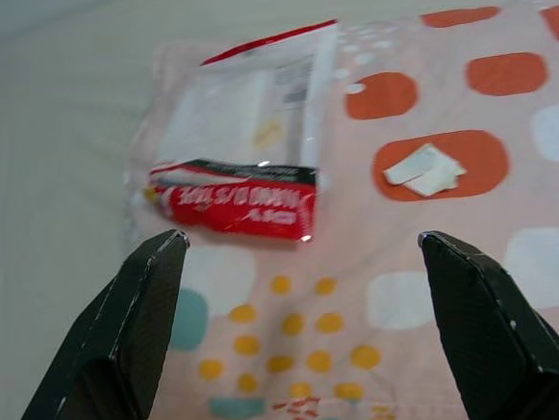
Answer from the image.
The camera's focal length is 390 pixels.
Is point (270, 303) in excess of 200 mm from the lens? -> yes
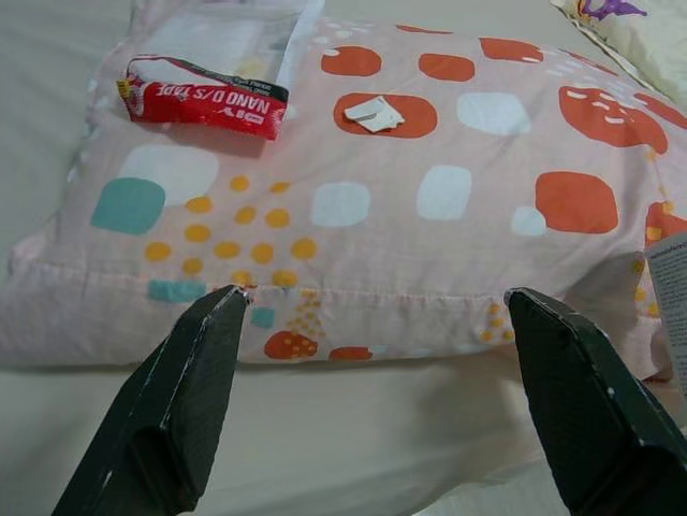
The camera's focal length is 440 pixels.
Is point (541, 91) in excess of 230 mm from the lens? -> yes
